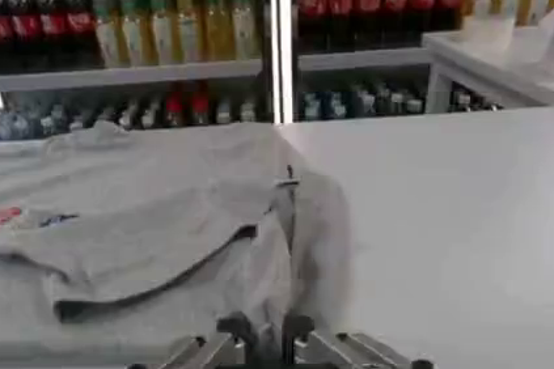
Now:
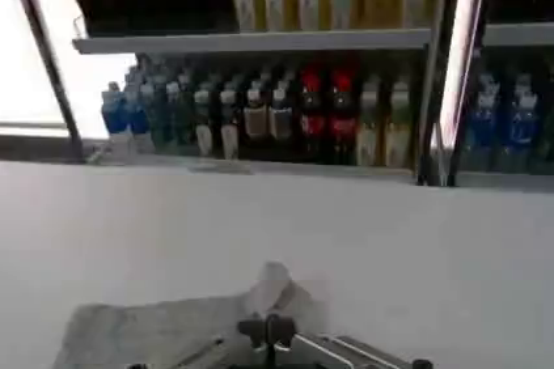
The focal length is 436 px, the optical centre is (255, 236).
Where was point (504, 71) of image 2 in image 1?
[322, 91]
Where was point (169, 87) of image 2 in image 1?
[43, 121]
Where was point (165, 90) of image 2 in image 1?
[40, 124]
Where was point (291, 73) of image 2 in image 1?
[156, 104]
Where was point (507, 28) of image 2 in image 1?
[315, 57]
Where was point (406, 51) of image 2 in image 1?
[247, 79]
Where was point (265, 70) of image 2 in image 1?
[132, 102]
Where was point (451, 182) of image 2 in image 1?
hidden
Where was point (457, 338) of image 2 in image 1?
[271, 174]
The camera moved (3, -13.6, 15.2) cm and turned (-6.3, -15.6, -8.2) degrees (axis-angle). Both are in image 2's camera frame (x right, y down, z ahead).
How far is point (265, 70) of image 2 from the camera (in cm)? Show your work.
Same point in image 1: (132, 102)
Lens distortion: small
With the camera's turn undone = (132, 102) rotated by (6.3, 15.6, 8.2) degrees = (275, 45)
Parallax in y = 45 - 70 = -25 px
Pixels from centre = 45 - 236 = -191 px
Depth = (focal length · move down - pixels from centre · move ahead) / parallax = (436 · (-13.6) - (-191) · 15.2) / (-25) = (-5929.6 - (-2903.2)) / (-25) = -3026.4 / (-25) = 121.1 cm
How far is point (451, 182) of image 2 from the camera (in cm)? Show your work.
Same point in image 1: hidden, so can't triangulate
Estimated depth ≈ 99.7 cm
